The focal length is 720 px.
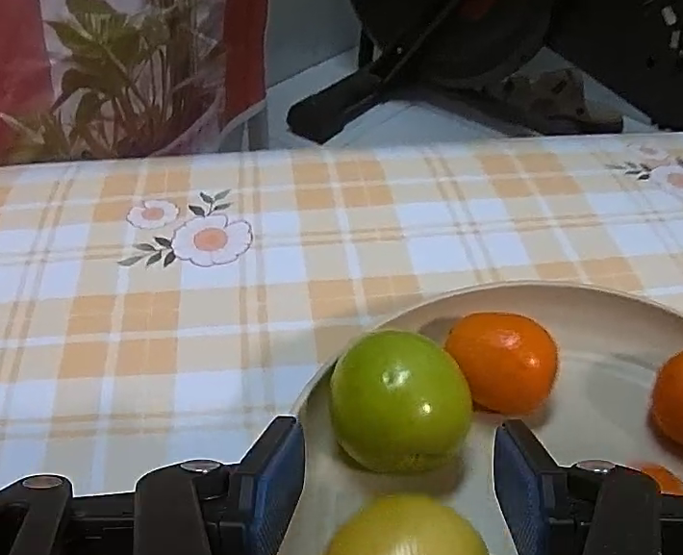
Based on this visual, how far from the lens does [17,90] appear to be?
643 mm

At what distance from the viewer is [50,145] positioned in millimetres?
707

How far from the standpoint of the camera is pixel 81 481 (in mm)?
235

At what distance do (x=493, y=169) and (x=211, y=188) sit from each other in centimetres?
15.4

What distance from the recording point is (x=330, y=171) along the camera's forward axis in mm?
386

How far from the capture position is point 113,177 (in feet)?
1.25

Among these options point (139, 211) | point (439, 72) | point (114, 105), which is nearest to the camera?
point (139, 211)

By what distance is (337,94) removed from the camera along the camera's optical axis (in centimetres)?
140.6

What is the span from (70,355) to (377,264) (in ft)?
0.46

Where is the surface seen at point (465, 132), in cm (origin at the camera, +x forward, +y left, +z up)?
(136.5, -23.8, 28.2)

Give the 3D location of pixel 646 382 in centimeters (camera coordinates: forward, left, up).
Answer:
(26.1, -11.8, -4.1)

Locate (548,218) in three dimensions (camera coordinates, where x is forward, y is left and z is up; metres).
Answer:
(0.355, -0.105, 0.030)

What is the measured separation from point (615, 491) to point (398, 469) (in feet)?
0.41

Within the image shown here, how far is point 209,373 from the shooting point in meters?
0.28

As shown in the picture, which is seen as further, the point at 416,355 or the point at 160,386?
the point at 160,386

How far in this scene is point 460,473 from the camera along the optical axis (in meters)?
0.23

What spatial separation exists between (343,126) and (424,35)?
237 millimetres

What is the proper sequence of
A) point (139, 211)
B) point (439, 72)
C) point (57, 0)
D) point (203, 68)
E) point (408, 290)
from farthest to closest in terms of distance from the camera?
point (439, 72) → point (203, 68) → point (57, 0) → point (139, 211) → point (408, 290)

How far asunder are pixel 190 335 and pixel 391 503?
0.14m

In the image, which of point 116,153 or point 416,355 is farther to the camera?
point 116,153

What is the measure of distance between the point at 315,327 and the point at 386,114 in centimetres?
117.6

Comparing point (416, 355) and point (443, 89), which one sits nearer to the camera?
point (416, 355)

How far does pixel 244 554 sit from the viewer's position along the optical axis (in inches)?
3.93
